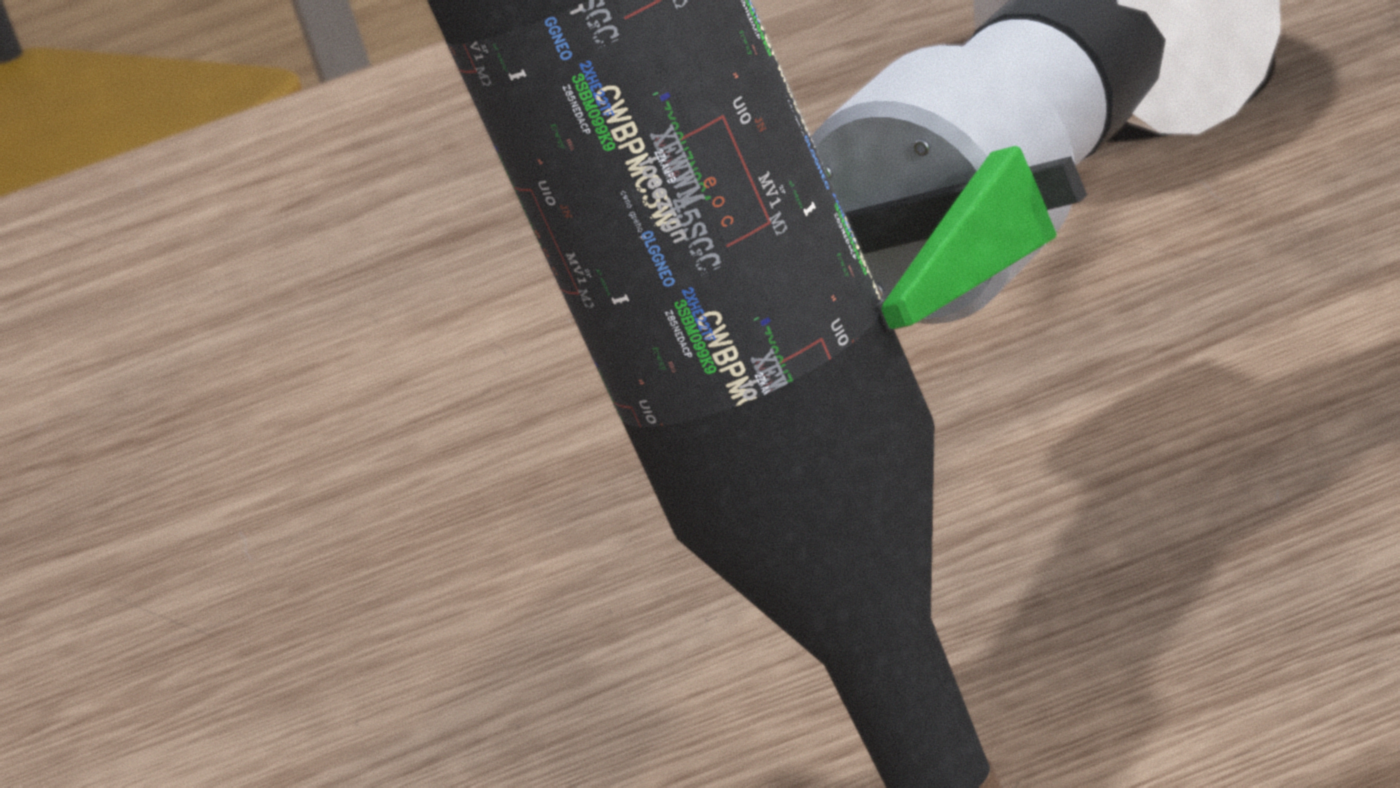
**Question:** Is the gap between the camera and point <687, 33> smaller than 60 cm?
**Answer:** Nope

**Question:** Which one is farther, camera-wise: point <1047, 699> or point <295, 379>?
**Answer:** Point <295, 379>

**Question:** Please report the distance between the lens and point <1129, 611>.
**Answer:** About 104.5 cm

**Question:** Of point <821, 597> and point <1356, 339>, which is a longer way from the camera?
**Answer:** Point <1356, 339>

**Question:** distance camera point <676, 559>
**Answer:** About 114.6 cm

